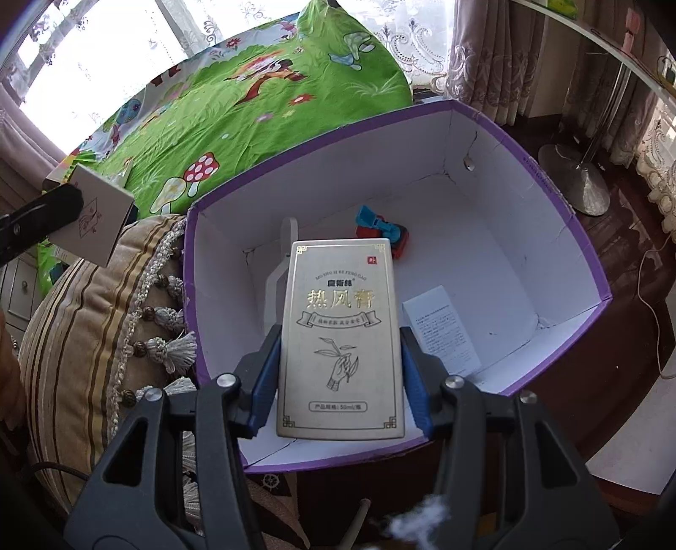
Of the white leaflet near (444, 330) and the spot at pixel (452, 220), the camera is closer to the white leaflet near (444, 330).
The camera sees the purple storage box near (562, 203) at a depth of 5.7 inches.
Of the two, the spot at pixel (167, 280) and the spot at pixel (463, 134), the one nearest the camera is the spot at pixel (167, 280).
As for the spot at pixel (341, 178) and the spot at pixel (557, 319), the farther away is the spot at pixel (341, 178).
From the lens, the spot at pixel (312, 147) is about 8.8 inches away.
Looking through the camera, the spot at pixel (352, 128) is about 8.7 inches away.
